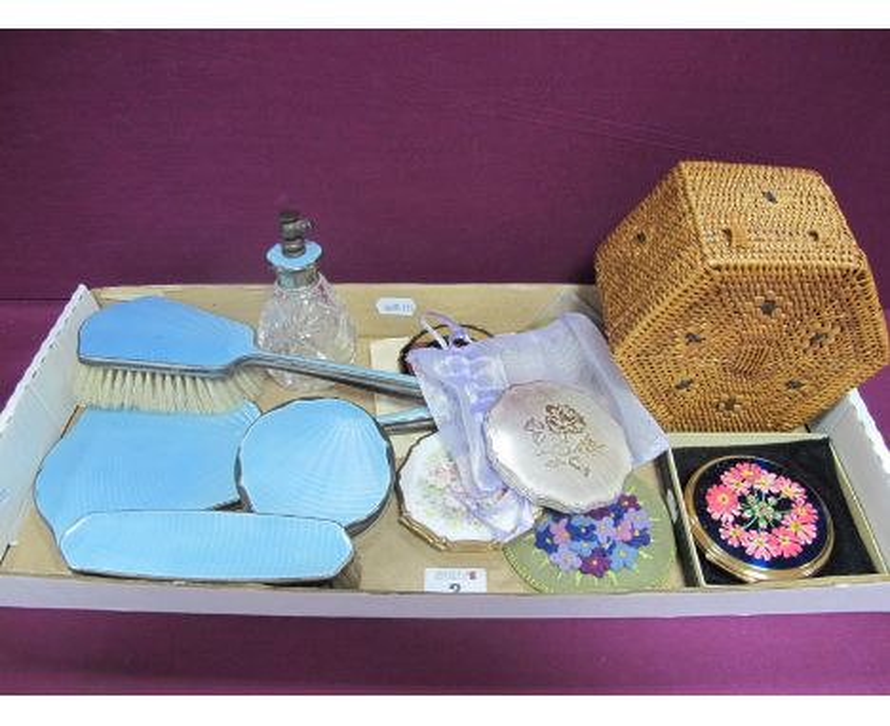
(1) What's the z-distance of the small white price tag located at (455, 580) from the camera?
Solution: 23.5 inches
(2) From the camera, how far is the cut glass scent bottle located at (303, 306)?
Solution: 25.8 inches
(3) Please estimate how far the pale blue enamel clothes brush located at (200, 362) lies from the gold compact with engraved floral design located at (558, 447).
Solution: 8.5 inches
